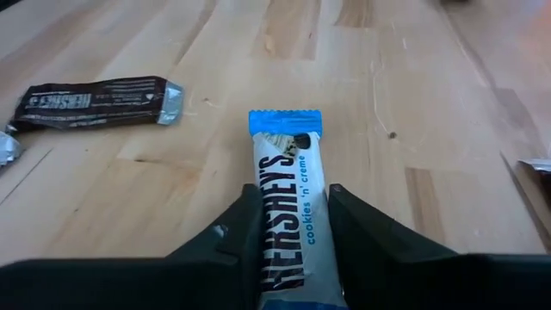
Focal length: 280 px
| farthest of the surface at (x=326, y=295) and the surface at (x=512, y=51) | The surface at (x=512, y=51) |
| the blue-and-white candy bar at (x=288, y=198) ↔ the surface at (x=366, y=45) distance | 14 cm |
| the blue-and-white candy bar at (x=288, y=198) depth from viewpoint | 10 cm |
